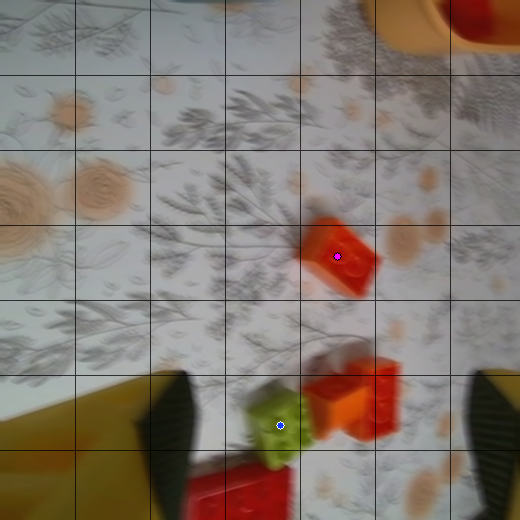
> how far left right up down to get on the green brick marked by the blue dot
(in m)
left by 0.025, down by 0.166
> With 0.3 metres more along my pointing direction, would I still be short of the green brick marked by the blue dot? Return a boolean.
false
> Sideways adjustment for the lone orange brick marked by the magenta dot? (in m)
right by 0.007
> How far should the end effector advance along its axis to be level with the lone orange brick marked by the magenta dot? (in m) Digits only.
0.200
